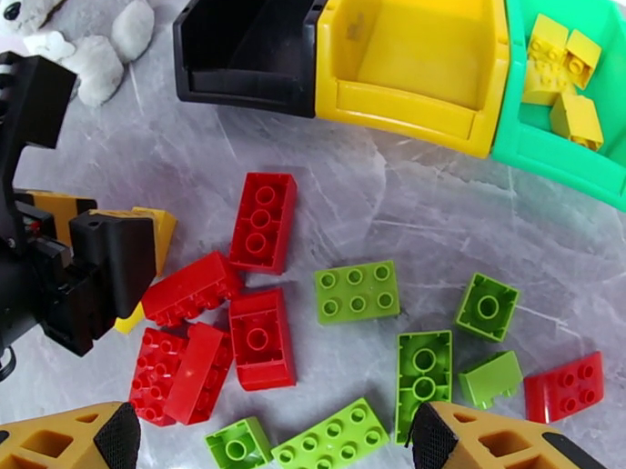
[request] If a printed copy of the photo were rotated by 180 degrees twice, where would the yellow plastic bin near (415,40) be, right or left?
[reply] Right
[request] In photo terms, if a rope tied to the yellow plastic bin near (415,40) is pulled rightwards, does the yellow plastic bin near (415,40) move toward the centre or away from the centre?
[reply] Away from the centre
